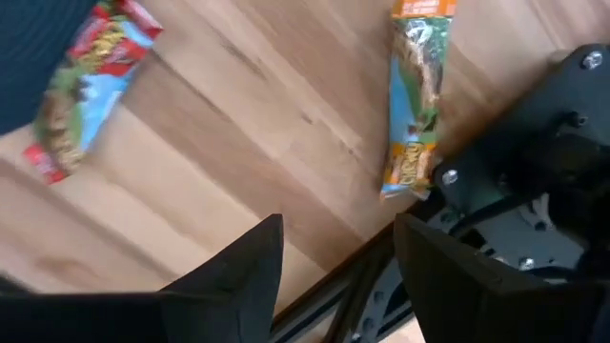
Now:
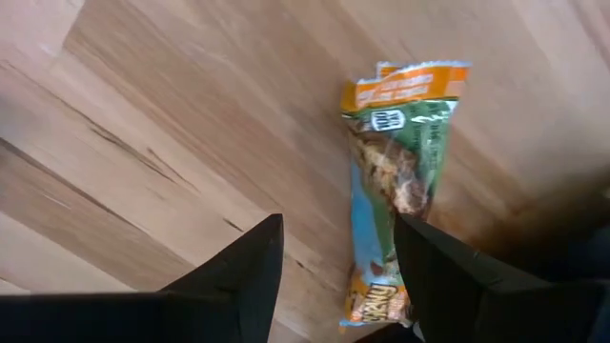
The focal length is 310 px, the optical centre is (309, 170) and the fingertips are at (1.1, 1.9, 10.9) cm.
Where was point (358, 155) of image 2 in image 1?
[400, 45]
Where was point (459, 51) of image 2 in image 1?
out of view
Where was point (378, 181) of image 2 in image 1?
[412, 61]
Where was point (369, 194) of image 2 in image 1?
[403, 77]
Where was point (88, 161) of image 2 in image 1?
[213, 70]
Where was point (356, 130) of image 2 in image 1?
[400, 30]
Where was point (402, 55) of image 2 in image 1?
out of view
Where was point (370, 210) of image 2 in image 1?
[404, 89]
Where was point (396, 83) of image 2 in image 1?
[421, 3]
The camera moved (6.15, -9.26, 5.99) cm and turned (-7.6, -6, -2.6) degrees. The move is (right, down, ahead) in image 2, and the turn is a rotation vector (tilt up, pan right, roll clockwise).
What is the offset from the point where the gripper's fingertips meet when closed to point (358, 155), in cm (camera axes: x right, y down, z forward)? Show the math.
Match in image 1: (400, 45)
Lens distortion: small
Corrected for the turn = (400, 45) rotated by (7.6, 6, 2.6) degrees = (451, -7)
Disparity in y = -7 - 155 = -162 px
Pixels from centre = -7 - 170 = -177 px
Depth = (focal length × move down - pixels from centre × move ahead) / disparity = (310 × (-9.26) - (-177) × 5.99) / (-162) = (-2870.6 - (-1060.23)) / (-162) = -1810.37 / (-162) = 11.2 cm
Right of the camera = (x - centre x) × depth / focal length = (358 - 309) × 11.2 / 310 = 1.8 cm
Down from the camera = (y - centre y) × depth / focal length = (155 - 170) × 11.2 / 310 = -0.5 cm
Offset = (right, down, depth) - fingertips = (1.8, -0.5, 11.2) - (1.1, 1.9, 10.9) = (0.7, -2.4, 0.3) cm
Would closing now pinch that exact spot? no
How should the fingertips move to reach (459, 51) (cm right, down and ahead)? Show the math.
Match in image 1: out of view, so can't triangulate
Depth by eye ≈ 11.0 cm
Right of the camera = (x - centre x) × depth / focal length = (459 - 309) × 11.0 / 310 = 5.3 cm
Down from the camera = (y - centre y) × depth / focal length = (51 - 170) × 11.0 / 310 = -4.2 cm
Offset = (right, down, depth) - fingertips = (5.3, -4.2, 11.0) - (1.1, 1.9, 10.9) = (4.2, -6.1, 0.1) cm
Would closing now pinch that exact spot? no
